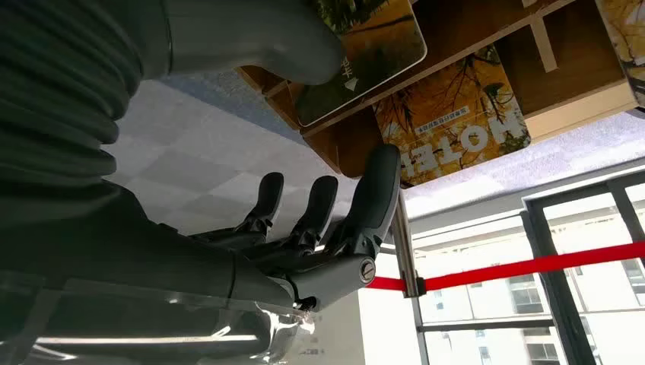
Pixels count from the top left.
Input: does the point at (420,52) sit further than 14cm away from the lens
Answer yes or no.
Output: no
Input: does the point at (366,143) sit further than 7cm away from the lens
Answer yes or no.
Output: yes
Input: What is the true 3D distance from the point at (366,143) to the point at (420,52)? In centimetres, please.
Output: about 6.5cm
